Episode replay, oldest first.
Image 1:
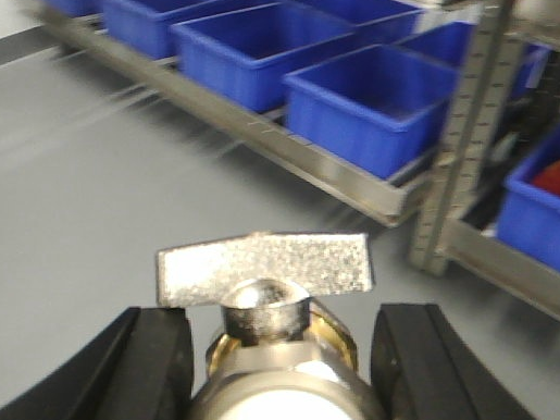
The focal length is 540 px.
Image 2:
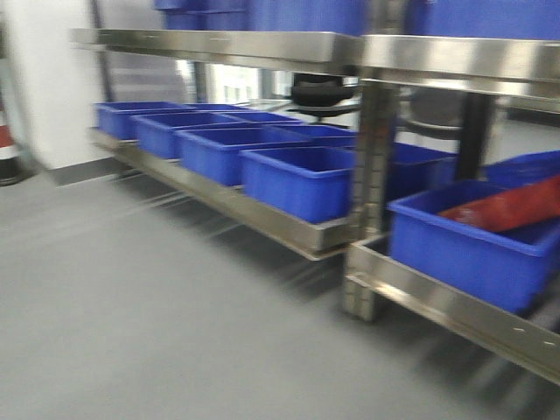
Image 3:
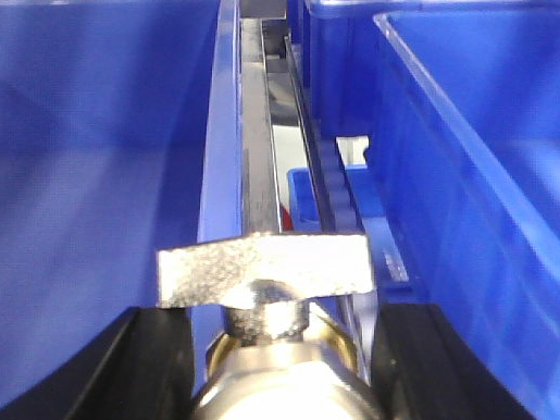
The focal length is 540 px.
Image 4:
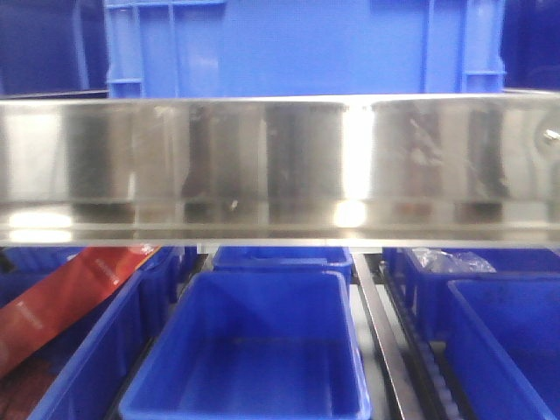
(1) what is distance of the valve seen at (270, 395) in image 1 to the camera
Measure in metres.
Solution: 0.10
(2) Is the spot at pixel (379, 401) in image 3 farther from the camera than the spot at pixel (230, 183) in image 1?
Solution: no
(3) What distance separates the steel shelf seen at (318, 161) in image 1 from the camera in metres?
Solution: 1.36
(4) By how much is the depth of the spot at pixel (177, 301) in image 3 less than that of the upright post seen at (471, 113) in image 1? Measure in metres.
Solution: 1.07
